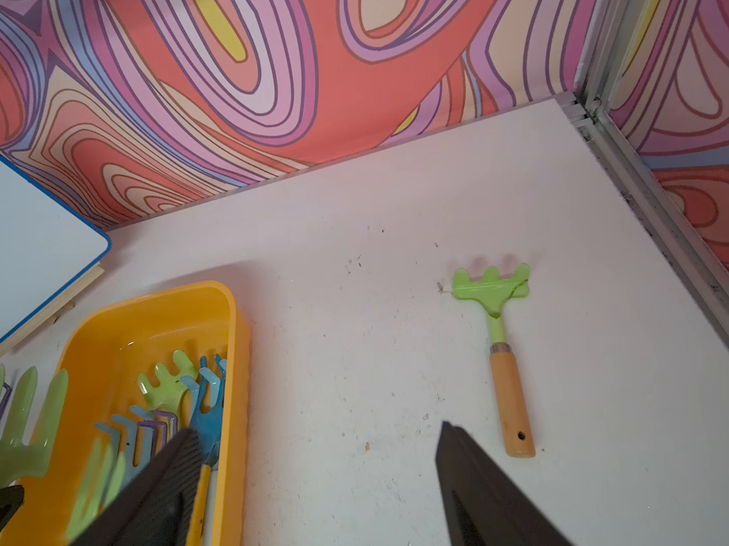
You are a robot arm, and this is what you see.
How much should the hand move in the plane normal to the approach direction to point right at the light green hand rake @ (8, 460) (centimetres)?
29.9 centimetres left / 22.5 centimetres down
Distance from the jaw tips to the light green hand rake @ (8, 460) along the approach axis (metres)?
0.144 metres
